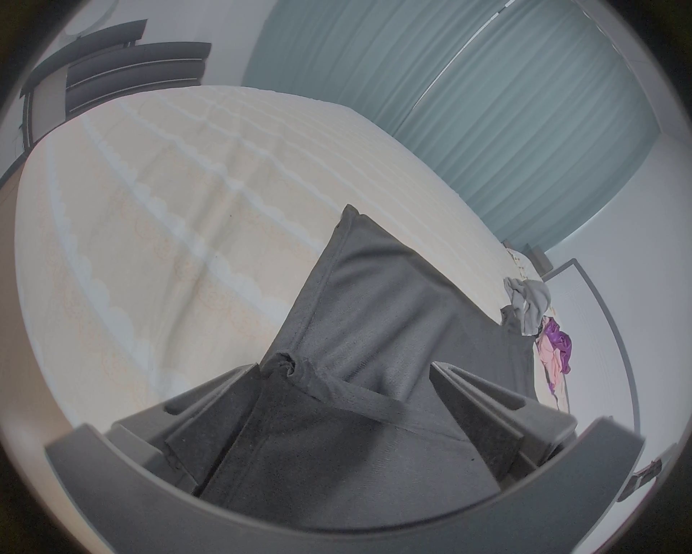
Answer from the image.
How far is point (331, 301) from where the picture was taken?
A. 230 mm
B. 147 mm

B.

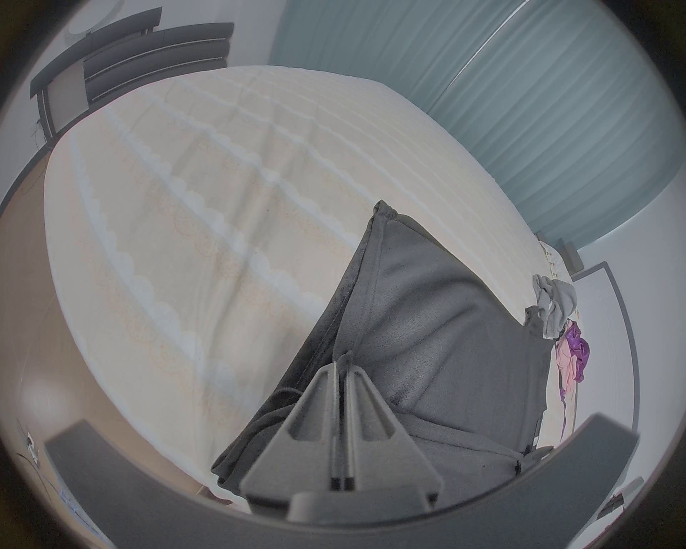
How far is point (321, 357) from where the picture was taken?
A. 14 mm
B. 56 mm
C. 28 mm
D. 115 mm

D.

